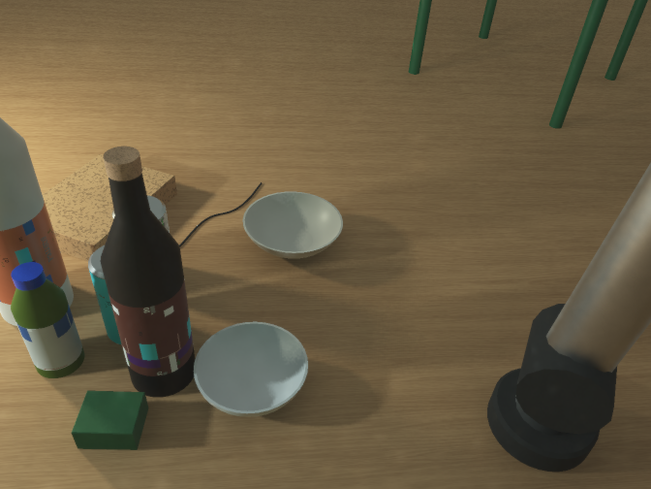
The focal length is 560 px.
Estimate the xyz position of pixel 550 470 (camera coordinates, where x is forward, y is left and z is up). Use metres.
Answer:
(0.608, -0.245, -0.245)

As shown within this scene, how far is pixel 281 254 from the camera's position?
0.812 meters

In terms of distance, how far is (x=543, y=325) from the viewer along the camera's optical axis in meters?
0.596

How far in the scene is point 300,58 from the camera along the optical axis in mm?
1444

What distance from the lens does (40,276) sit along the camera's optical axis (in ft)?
1.954

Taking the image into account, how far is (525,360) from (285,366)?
28.1cm

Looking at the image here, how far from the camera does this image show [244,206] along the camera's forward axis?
0.951 meters

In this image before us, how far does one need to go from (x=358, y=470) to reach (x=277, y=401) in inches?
4.73

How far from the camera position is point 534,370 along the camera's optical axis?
54.9 cm

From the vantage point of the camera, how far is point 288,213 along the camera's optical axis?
91.9 cm

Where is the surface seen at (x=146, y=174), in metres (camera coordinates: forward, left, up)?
(0.936, 0.294, 0.116)

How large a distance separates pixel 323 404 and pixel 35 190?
16.09 inches

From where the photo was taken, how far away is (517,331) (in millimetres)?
771

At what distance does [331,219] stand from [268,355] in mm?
270

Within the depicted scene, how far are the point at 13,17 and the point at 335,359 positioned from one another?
4.546ft

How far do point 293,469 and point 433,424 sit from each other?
17.0 centimetres

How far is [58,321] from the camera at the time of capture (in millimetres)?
625

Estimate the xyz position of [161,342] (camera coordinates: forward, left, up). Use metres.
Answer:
(0.601, 0.173, -0.103)

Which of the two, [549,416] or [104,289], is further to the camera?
[104,289]
